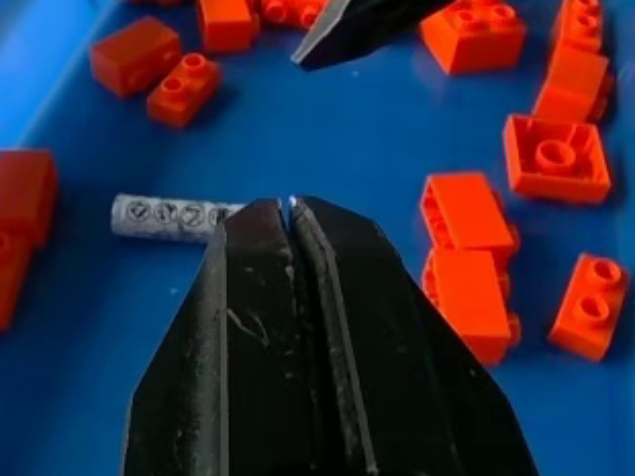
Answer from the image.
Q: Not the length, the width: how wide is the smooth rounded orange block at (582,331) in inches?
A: Something like 0.5 inches.
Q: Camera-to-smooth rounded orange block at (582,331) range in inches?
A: It's 8.3 inches away.
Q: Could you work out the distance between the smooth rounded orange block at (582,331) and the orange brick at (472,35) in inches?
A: roughly 4.9 inches
